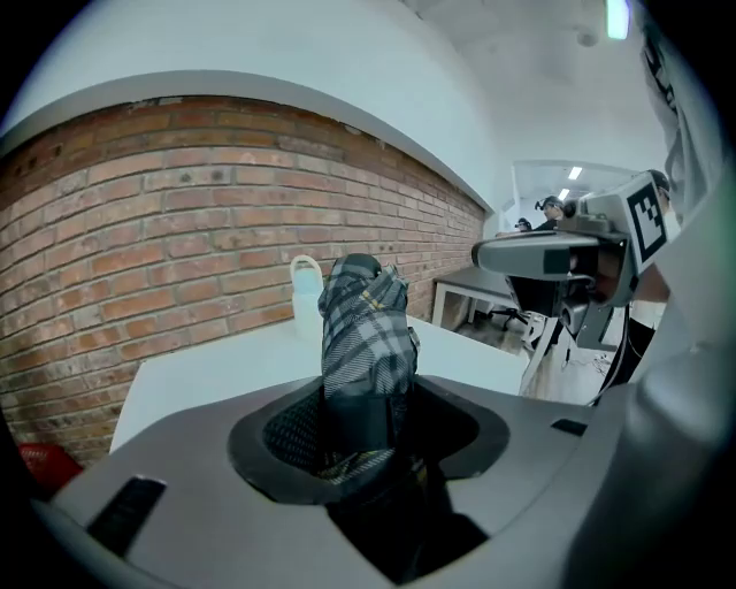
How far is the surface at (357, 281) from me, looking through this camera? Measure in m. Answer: 0.120 m
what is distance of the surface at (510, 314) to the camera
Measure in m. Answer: 2.082 m
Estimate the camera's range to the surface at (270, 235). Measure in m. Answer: 0.477 m
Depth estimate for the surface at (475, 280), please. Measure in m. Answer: 1.198 m
